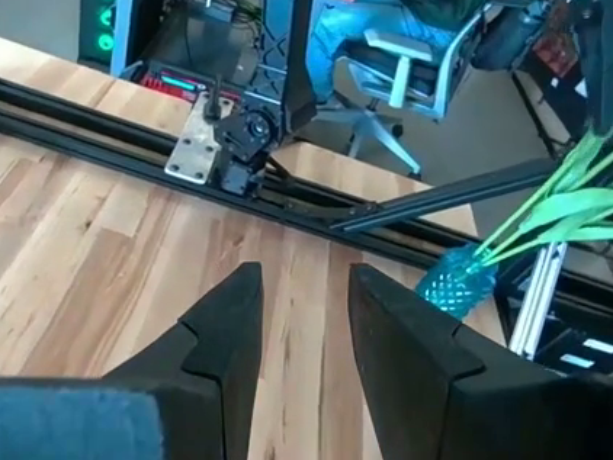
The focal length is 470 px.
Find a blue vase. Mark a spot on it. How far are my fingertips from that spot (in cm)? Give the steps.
Where the fingertips would meet: pixel (311, 288), depth: about 11.0 cm
Blue vase: pixel (456, 286), depth: about 44.4 cm
Ahead = object depth - fingertip depth = 44.4 - 11.0 = 33.4 cm
Right of the fingertips: about 16.9 cm
Down from the fingertips: about 5.7 cm
Distance = sqrt(ahead^2 + right^2 + down^2) = sqrt(33.4^2 + 16.9^2 + 5.7^2) = 37.9 cm
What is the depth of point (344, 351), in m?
0.480
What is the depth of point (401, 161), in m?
2.331
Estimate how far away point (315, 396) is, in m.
0.437
